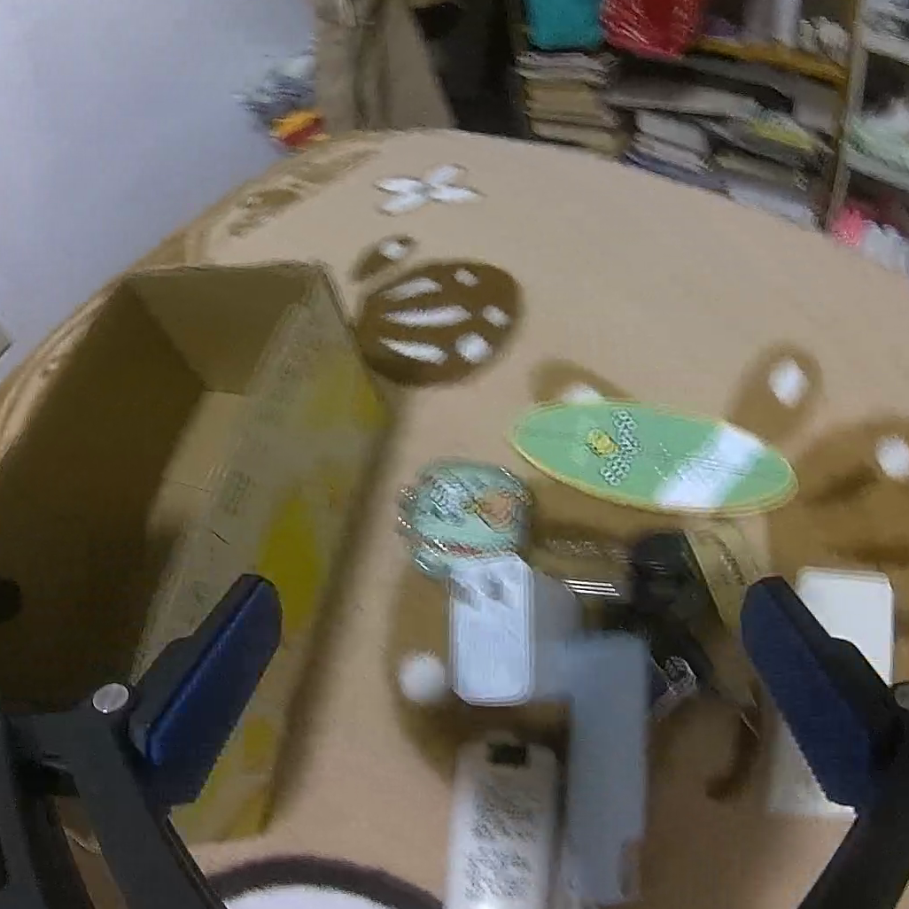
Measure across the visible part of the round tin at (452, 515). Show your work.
Physical size ≈ 6.0 cm
Edges: (401, 534), (528, 490)
Size in pixels = √((528 − 401)² + (534 − 490)²) = 134 px
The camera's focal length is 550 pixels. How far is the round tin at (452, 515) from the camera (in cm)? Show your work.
Distance = focal length × physical size ÷ size in pixels = 550 × 6.0 ÷ 134 = 24.6 cm
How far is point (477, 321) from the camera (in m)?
0.334
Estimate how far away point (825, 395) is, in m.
0.271
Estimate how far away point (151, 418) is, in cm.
27.5
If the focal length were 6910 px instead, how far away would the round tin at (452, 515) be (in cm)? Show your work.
Distance = focal length × physical size ÷ size in pixels = 6910 × 6.0 ÷ 134 = 309.4 cm
